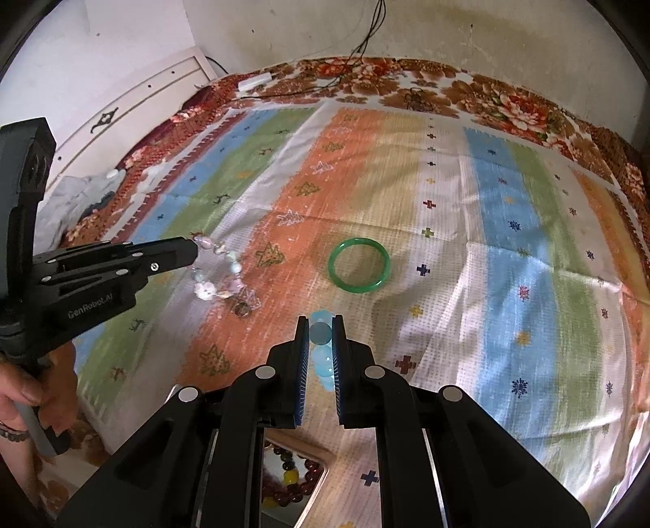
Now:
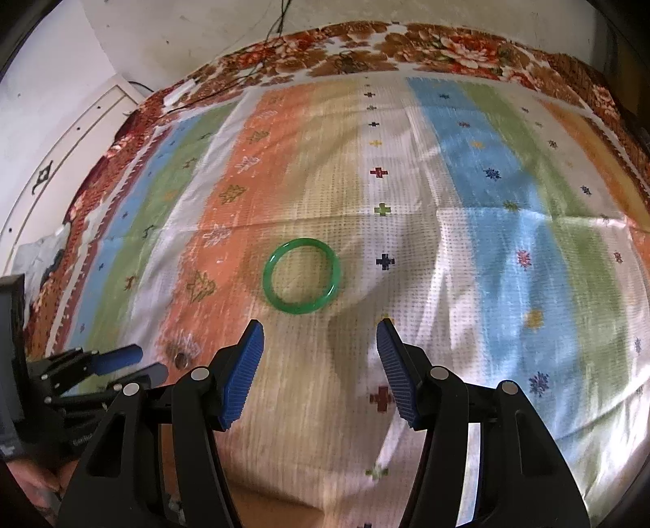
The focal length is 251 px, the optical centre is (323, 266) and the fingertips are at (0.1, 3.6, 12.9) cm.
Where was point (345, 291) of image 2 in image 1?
[390, 283]
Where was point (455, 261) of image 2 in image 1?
[473, 281]
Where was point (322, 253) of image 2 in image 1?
[378, 253]
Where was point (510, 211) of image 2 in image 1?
[521, 255]
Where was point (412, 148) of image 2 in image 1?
[458, 191]
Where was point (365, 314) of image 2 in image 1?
[403, 303]
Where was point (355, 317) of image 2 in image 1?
[395, 303]
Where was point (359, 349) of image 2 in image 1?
[395, 326]
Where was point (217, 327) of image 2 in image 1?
[280, 290]
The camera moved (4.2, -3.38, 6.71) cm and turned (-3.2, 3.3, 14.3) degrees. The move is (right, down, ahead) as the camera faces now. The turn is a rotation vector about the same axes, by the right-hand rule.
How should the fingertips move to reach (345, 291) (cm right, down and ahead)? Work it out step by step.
Same point in image 1: (390, 283)
Lens distortion: small
Without the rotation = (390, 283) rotated by (3.2, -3.3, -14.3) degrees = (375, 254)
Parallax in y = 254 − 291 = -37 px
Pixels from centre = 254 − 266 = -12 px
Depth = (focal length × move down − pixels from centre × move ahead) ÷ parallax = (251 × (-3.38) − (-12) × 6.71) ÷ (-37) = (-848.38 − (-80.52)) ÷ (-37) = -767.86 ÷ (-37) = 20.8 cm
Right of the camera = (x − centre x) × depth ÷ focal length = (345 − 323) × 20.8 ÷ 251 = 1.8 cm
Down from the camera = (y − centre y) × depth ÷ focal length = (291 − 266) × 20.8 ÷ 251 = 2.1 cm
Offset = (right, down, depth) − fingertips = (1.8, 2.1, 20.8) − (0.1, 3.6, 12.9) = (1.7, -1.5, 7.9) cm
Between the fingers? no
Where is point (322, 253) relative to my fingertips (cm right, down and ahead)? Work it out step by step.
Same point in image 1: (378, 253)
Lens distortion: small
Without the rotation = (378, 253) rotated by (3.2, -3.3, -14.3) degrees = (357, 228)
Parallax in x = 357 − 322 = 35 px
Pixels from centre = 357 − 323 = 34 px
Depth = (focal length × move right − pixels from centre × move ahead) ÷ parallax = (251 × 4.2 − 34 × 6.71) ÷ 35 = (1054.2 − 228.14) ÷ 35 = 826.06 ÷ 35 = 23.6 cm
Right of the camera = (x − centre x) × depth ÷ focal length = (322 − 323) × 23.6 ÷ 251 = -0.1 cm
Down from the camera = (y − centre y) × depth ÷ focal length = (253 − 266) × 23.6 ÷ 251 = -1.2 cm
Offset = (right, down, depth) − fingertips = (-0.1, -1.2, 23.6) − (0.1, 3.6, 12.9) = (-0.2, -4.8, 10.7) cm
Between the fingers? no
